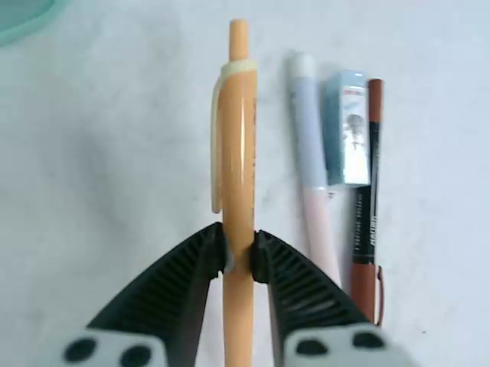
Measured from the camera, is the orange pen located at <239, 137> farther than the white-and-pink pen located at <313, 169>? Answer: no
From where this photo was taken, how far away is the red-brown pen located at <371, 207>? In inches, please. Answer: 7.1 in
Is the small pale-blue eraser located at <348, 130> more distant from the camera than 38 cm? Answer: no
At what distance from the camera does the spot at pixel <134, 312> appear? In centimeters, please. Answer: 8.8 cm
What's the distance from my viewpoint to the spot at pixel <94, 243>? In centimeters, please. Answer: 14.9 cm
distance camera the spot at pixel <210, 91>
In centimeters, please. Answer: 16.6 cm
